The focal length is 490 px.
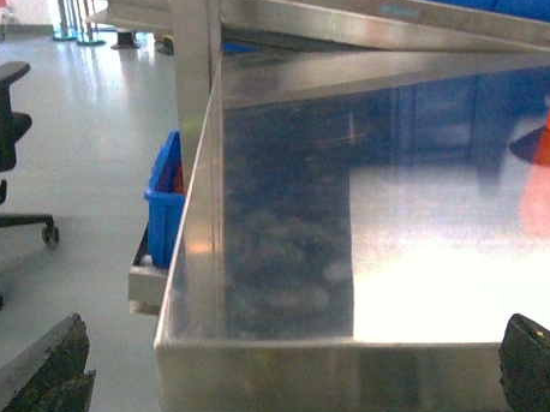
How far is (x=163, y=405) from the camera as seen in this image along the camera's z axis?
203 millimetres

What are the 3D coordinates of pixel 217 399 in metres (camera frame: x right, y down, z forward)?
(-0.024, 0.082, 0.200)

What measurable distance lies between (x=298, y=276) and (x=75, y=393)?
0.148m

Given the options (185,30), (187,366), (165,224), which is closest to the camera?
(187,366)

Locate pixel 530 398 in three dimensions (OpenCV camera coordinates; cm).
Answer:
(4.7, 3.6, 9.0)

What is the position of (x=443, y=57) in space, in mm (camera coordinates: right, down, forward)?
(225, -200, 665)

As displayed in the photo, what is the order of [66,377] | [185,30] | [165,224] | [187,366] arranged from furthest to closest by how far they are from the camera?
[165,224] > [185,30] > [187,366] > [66,377]

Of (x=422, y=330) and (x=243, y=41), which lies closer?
(x=422, y=330)

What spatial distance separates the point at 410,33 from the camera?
701 millimetres

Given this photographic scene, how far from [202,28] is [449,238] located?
509mm

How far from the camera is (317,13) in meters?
0.675

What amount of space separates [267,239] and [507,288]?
0.382 ft

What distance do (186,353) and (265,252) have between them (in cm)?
7.1

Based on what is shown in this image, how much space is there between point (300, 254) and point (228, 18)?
1.677 feet

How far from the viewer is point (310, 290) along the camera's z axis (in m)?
0.218

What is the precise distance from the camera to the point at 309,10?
0.672 meters

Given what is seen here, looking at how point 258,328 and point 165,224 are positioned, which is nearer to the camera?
point 258,328

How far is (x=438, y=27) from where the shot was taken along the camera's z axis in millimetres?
719

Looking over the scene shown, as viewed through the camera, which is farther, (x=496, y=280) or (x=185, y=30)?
(x=185, y=30)

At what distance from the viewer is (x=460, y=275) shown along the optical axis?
0.754ft

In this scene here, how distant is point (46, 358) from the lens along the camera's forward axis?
0.259 ft

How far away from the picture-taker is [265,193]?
0.300 m
